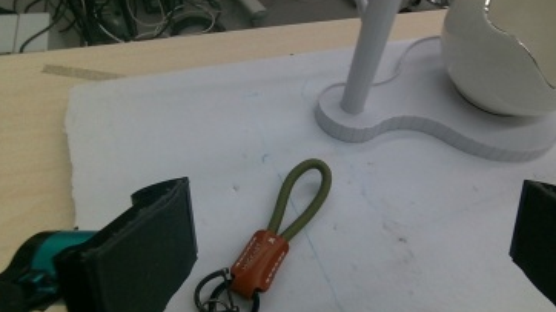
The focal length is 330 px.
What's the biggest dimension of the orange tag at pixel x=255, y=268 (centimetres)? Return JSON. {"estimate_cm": 4.0}
